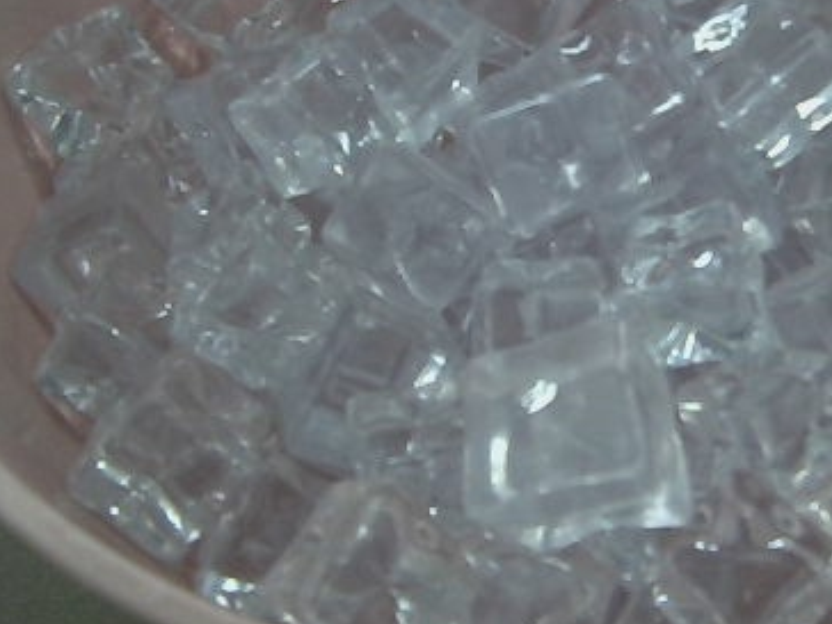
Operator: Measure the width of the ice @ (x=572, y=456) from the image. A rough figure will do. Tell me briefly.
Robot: Around 0.03 m, I'd say.
